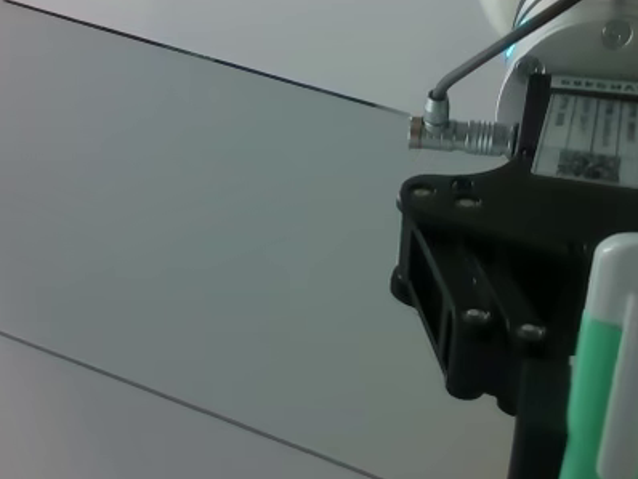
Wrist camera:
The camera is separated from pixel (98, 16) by 107 cm.
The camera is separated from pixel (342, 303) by 81 cm.
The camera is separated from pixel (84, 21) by 108 cm.
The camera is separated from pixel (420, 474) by 70 cm.
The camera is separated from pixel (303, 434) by 72 cm.
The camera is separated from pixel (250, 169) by 93 cm.
